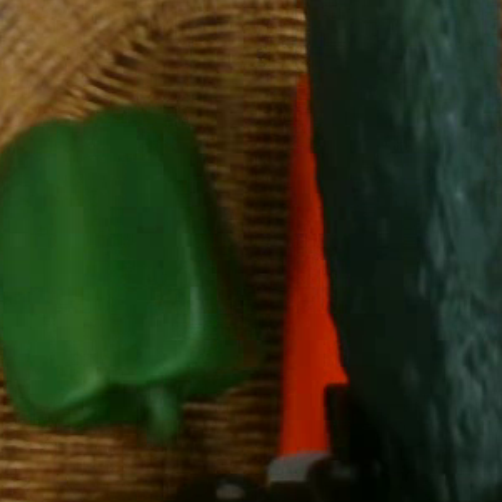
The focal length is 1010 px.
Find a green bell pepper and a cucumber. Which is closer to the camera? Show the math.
Green bell pepper: pixel (109, 271), depth ≈ 26.6 cm
Cucumber: pixel (421, 194), depth ≈ 14.1 cm
Depths: 14.1 < 26.6
Closer to the camera: cucumber
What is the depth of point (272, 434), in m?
0.300
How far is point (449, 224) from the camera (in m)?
0.141
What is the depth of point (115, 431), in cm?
30.5
